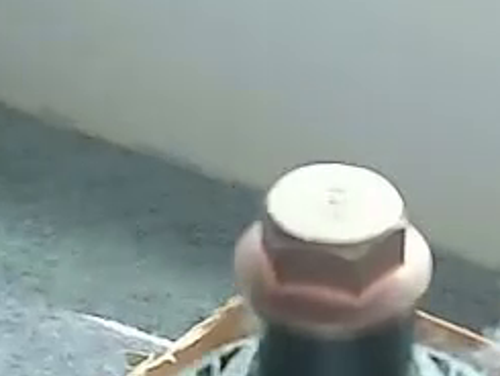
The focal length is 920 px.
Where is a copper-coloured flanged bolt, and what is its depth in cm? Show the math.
Pixel: (335, 260)
Endpoints: (245, 293), (405, 213)
Size in the image = √((405 − 245)² + (293 − 213)²) = 179 px
Real size ≈ 2.0 cm
Depth = focal length × real size / size in the image = 920 × 2.0 / 179 = 10.3 cm
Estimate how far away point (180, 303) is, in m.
0.407
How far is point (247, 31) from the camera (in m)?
0.492
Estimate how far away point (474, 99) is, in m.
0.467
